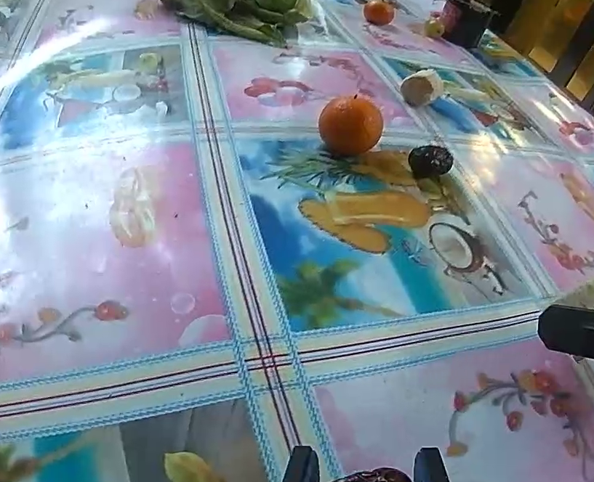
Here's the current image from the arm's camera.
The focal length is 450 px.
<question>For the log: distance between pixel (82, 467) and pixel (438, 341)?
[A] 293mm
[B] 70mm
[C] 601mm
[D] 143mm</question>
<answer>[D] 143mm</answer>
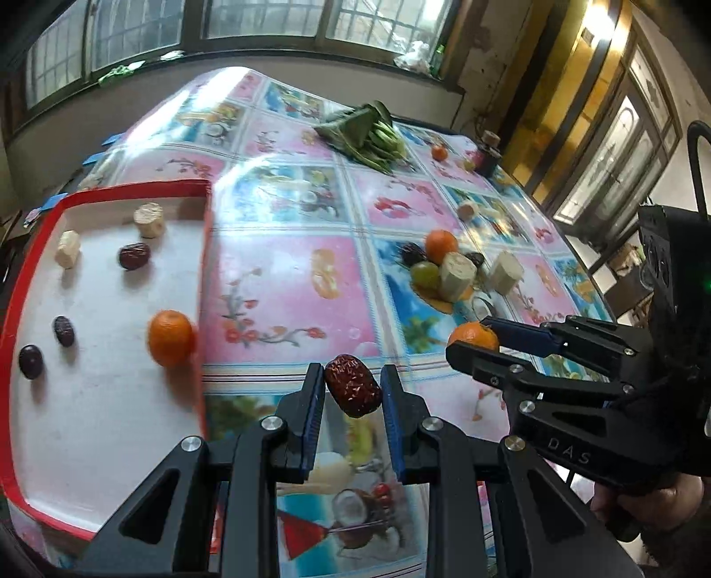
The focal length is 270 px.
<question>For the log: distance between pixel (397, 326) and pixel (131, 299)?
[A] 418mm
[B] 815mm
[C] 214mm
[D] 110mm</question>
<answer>[C] 214mm</answer>
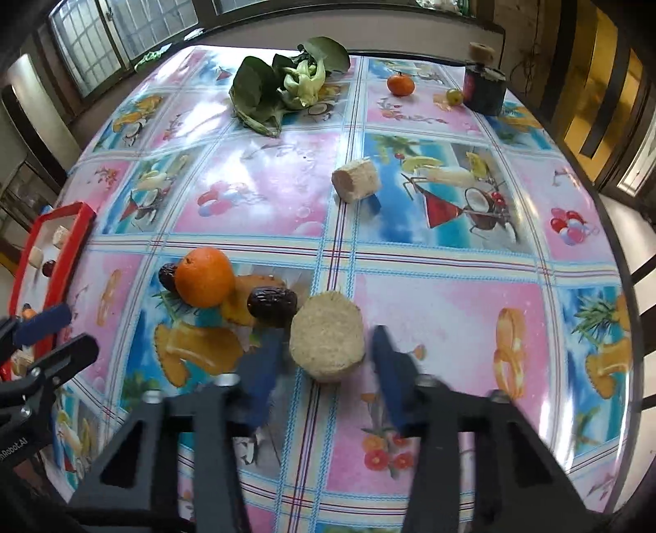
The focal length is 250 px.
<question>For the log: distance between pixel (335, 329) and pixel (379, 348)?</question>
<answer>21mm.</answer>
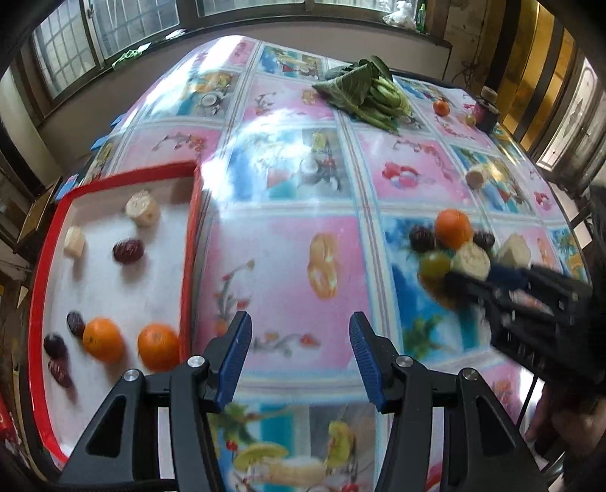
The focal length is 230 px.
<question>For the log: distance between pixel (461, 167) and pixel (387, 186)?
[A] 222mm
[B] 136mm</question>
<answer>[B] 136mm</answer>
